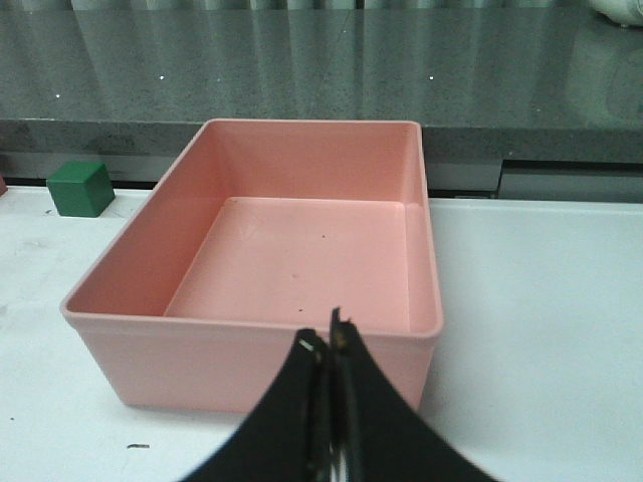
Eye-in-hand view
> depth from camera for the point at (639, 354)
39.6cm.
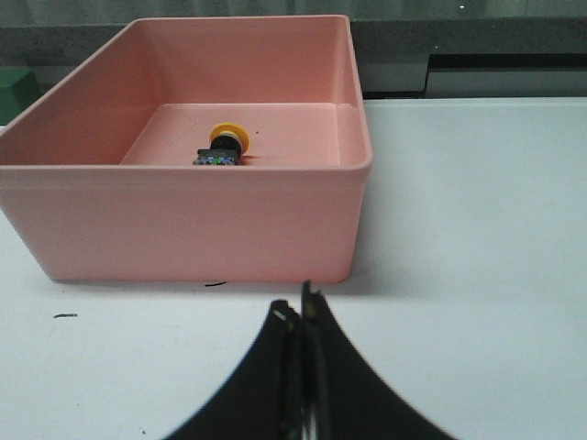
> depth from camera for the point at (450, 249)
34.3cm.
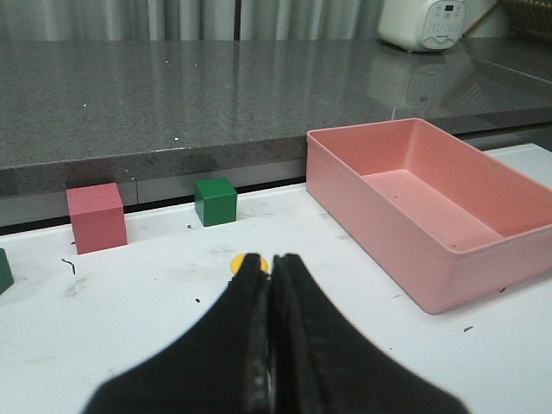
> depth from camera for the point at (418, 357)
44.1cm.
